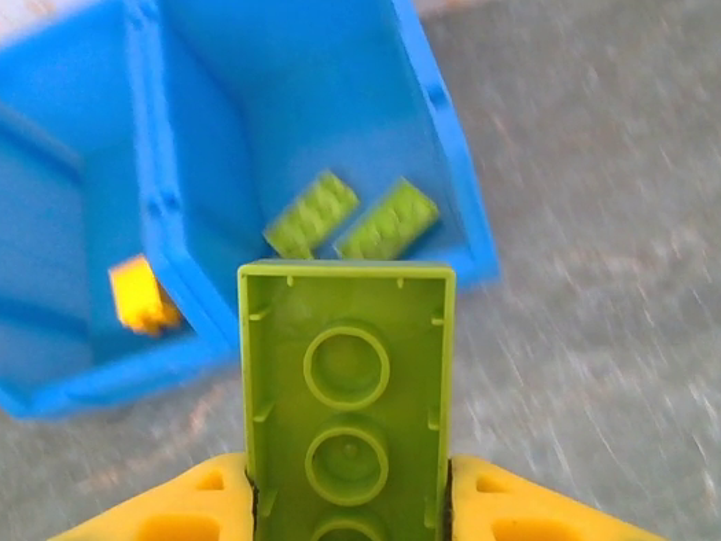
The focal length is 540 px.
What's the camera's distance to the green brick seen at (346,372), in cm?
8.5 centimetres.
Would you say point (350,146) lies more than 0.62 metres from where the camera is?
Nope
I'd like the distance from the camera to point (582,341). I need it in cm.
I'd estimate 30.3 centimetres.
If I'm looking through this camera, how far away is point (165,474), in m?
I'd say 0.346 metres.
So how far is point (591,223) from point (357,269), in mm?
Somewhere around 283 millimetres.
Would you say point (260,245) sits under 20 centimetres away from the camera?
Nope
